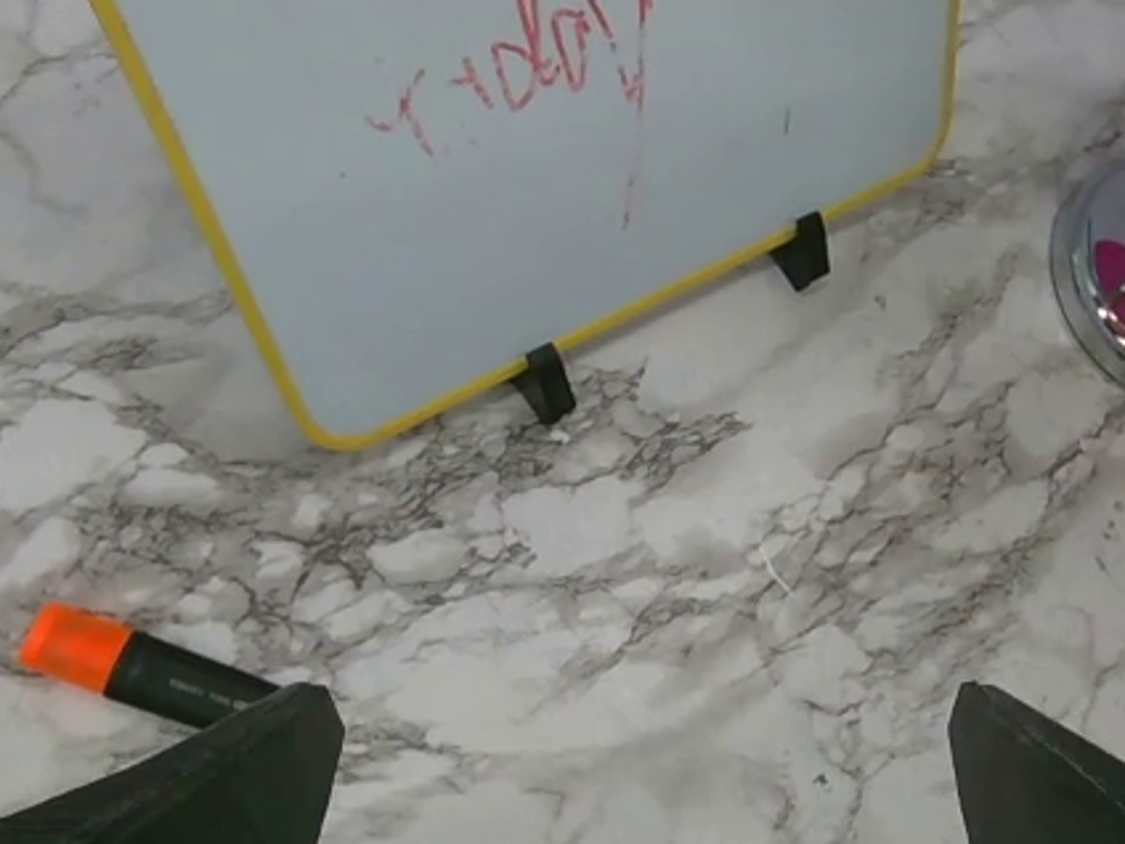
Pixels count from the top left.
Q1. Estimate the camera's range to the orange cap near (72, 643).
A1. Roughly 38.5 cm.

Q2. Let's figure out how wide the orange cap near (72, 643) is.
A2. Probably around 3.2 cm.

